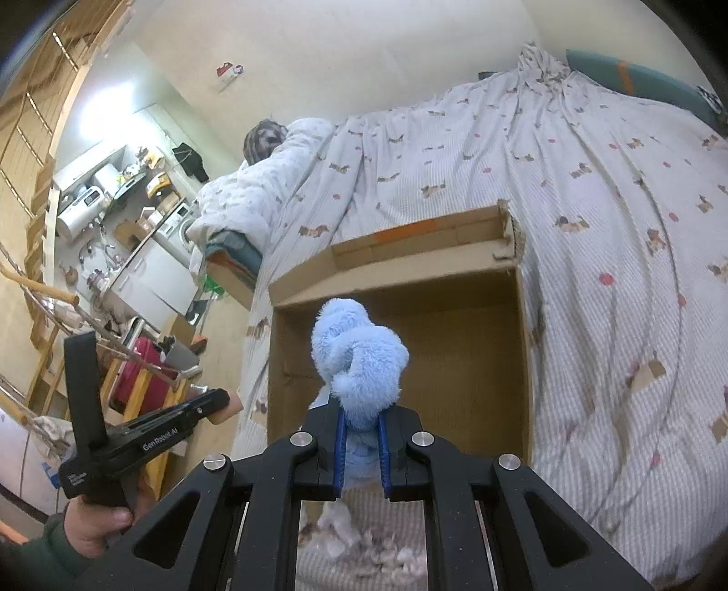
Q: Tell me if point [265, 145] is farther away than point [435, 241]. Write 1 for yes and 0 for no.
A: 1
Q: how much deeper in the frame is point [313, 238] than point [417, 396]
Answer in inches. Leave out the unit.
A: 13.4
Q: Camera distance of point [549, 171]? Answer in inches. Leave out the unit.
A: 17.4
